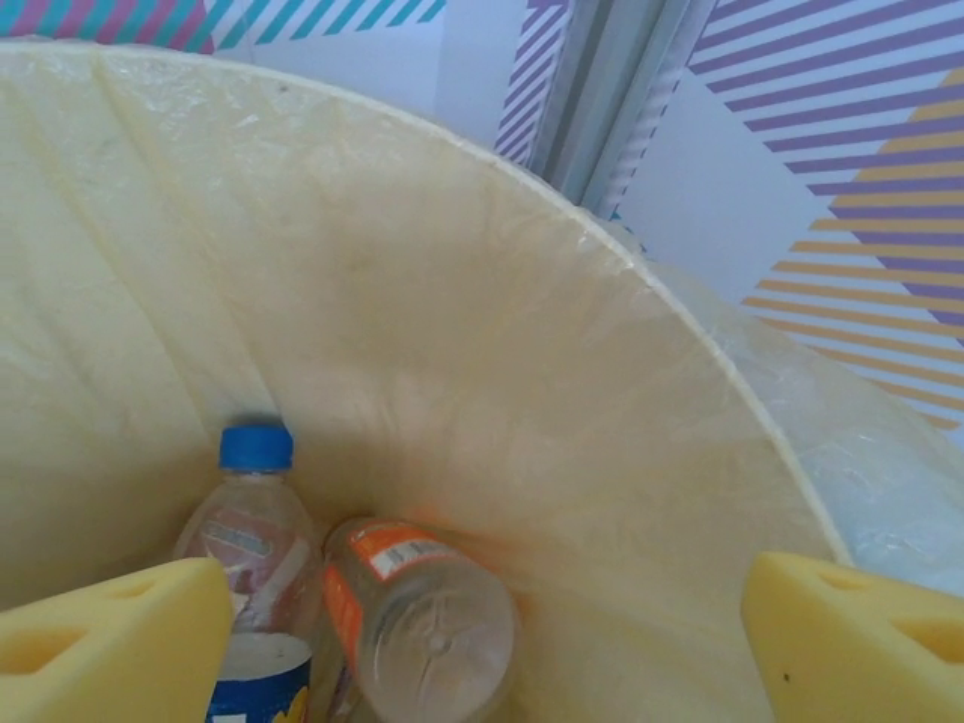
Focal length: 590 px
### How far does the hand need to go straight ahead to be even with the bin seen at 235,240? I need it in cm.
approximately 10 cm

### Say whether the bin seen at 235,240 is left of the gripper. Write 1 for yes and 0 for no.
1

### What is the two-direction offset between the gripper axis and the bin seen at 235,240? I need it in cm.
left 7 cm, up 3 cm

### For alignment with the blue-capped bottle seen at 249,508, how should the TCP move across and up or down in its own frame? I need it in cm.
left 9 cm, down 9 cm

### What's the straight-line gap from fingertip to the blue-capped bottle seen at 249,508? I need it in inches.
approximately 7 in

